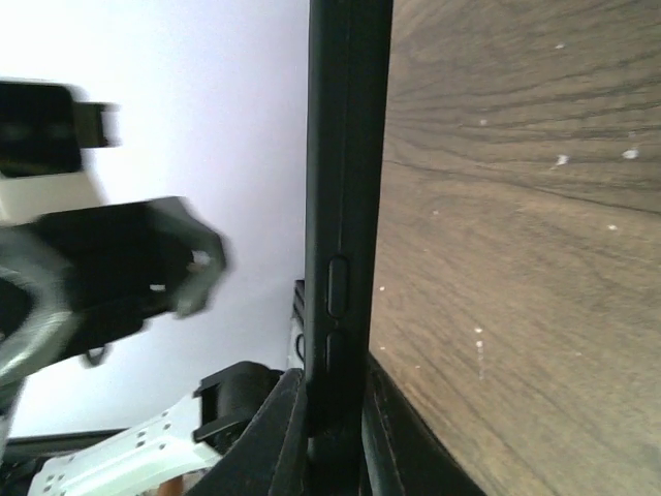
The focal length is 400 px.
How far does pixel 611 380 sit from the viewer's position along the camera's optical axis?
0.17m

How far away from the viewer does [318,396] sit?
72 mm

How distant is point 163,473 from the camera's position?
39.3 cm

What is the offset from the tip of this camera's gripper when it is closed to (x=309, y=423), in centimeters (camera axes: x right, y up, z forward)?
(-0.5, 0.2, -2.1)

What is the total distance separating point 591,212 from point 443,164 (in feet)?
0.41

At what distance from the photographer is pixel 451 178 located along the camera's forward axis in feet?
0.92

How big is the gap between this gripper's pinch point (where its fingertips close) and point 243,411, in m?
0.31

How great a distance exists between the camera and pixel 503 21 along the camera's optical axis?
236 millimetres

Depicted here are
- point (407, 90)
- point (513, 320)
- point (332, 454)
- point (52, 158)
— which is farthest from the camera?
point (407, 90)

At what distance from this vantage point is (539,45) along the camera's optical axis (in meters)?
0.21

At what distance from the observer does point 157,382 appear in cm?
71.1

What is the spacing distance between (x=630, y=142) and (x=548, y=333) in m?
0.09

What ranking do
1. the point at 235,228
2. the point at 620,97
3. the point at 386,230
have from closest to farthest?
the point at 620,97 < the point at 386,230 < the point at 235,228

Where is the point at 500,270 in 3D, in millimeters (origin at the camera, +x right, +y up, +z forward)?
(99, -13, 232)

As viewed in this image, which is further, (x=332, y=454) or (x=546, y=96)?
(x=546, y=96)

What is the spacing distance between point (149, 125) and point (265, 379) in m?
0.42

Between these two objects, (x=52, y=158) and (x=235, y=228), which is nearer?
(x=52, y=158)

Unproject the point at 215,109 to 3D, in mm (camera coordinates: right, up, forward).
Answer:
(-174, 213, 617)

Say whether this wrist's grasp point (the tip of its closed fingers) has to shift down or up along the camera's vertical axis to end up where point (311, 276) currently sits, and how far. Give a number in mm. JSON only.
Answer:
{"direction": "up", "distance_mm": 30}

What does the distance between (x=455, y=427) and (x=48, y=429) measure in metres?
0.72

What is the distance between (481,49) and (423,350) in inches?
8.39

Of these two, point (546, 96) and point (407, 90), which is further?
point (407, 90)

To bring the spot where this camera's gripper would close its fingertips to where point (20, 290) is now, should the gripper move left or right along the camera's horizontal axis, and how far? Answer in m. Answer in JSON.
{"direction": "left", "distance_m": 0.128}

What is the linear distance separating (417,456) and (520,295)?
0.18 metres

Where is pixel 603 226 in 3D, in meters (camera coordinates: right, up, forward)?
(0.119, 0.009, 0.173)

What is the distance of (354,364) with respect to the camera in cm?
7.1

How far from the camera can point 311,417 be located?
2.91 inches
